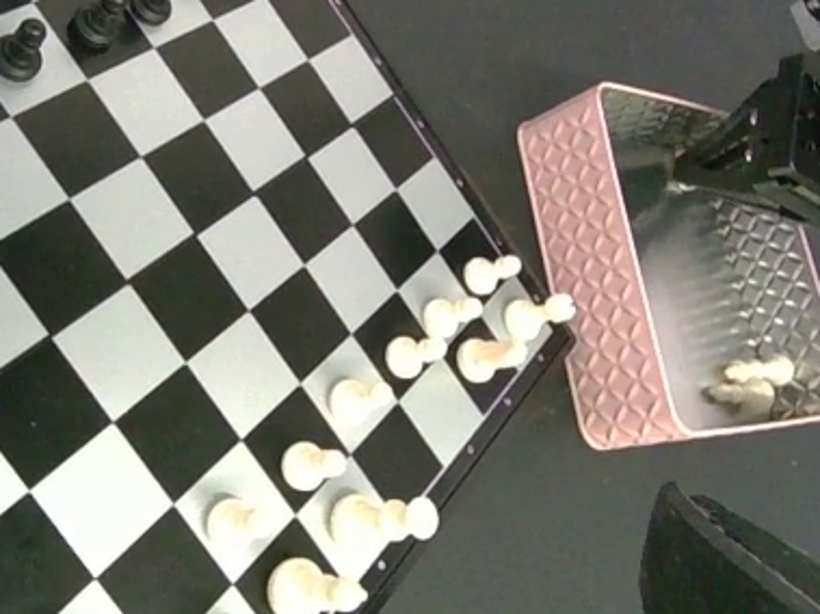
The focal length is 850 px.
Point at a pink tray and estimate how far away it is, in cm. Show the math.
Location: (686, 282)
Edges: (646, 91), (719, 433)
Apparent span = sqrt((719 - 646)^2 + (433 - 91)^2) = 350 px
True span: about 18.7 cm
Distance = focal length * true span / apparent span = 850 * 18.7 / 350 = 45.4 cm
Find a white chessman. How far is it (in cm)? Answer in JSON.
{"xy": [303, 591], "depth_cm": 26.2}
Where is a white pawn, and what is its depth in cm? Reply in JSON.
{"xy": [308, 465], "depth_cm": 28.1}
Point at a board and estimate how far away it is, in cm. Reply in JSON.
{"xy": [81, 303], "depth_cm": 26.2}
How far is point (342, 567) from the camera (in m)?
0.286
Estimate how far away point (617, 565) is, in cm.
38.6
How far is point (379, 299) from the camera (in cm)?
33.1
